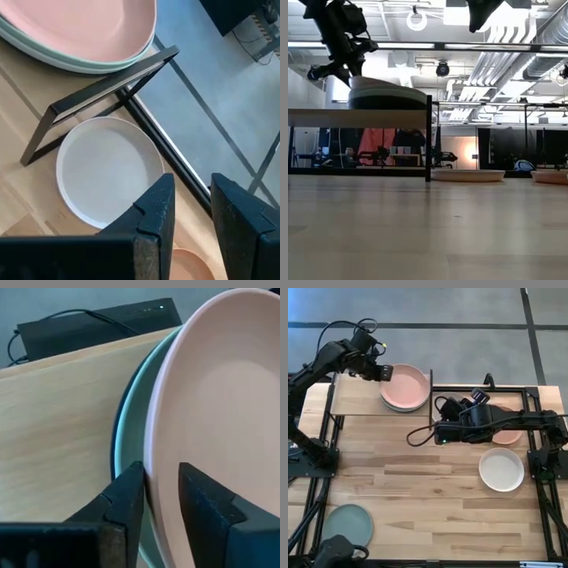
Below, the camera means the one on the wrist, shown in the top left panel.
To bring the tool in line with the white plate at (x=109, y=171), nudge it left.
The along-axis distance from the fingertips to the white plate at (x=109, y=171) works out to 280 mm.
